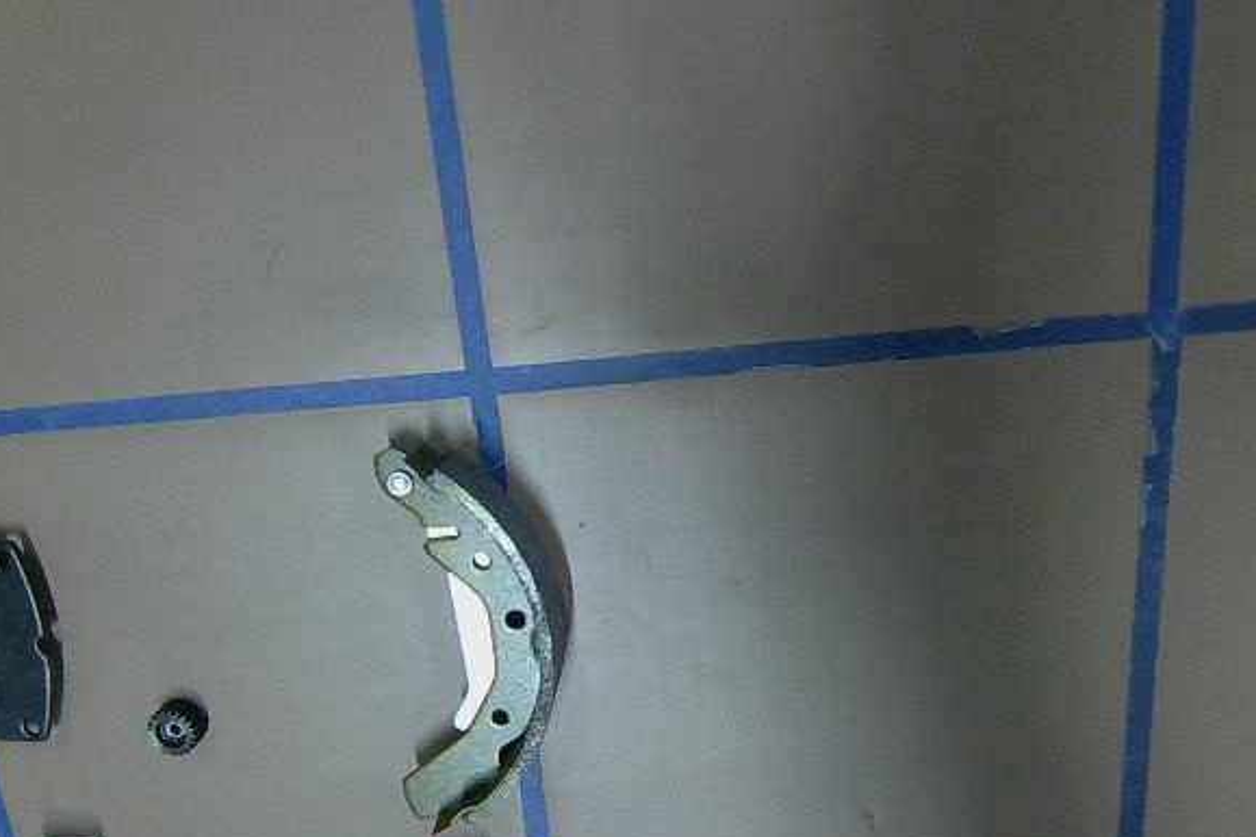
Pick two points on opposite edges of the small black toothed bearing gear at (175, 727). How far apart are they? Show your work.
Actual span ≈ 2.4 cm
Edge pixels: (157, 747), (198, 705)
Apparent span = √((198 − 157)² + (747 − 705)²) = 59 px
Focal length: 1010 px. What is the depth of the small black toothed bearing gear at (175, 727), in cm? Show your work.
Distance = focal length × actual span ÷ apparent span = 1010 × 2.4 ÷ 59 = 41.1 cm
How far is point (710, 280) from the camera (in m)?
0.353
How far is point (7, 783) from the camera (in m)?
0.441
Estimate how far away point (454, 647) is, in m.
0.404
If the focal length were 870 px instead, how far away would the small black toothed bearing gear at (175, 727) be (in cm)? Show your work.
Distance = focal length × actual span ÷ apparent span = 870 × 2.4 ÷ 59 = 35.4 cm
